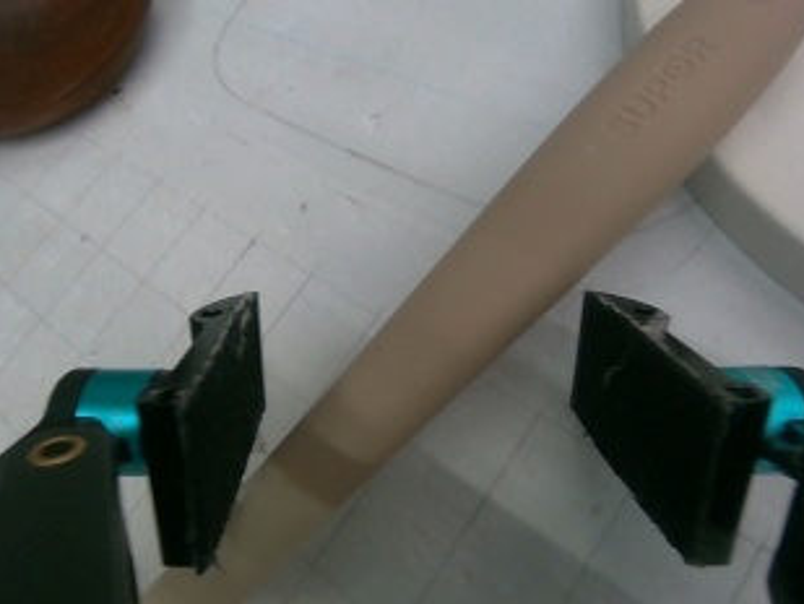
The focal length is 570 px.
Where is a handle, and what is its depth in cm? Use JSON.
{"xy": [659, 110], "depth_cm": 9.2}
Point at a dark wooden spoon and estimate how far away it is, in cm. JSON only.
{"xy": [14, 61], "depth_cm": 18.7}
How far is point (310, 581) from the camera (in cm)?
10.5
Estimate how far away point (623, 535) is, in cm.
9.5
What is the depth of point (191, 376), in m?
0.070
